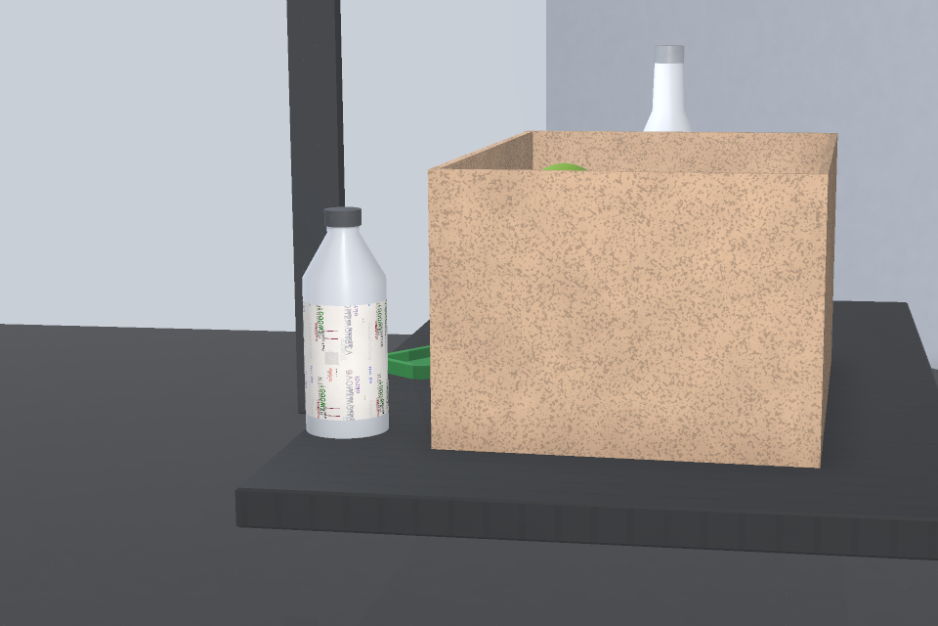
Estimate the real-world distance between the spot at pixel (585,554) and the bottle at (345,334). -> 248 centimeters
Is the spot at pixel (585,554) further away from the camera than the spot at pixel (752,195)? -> Yep
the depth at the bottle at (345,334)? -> 138 centimeters
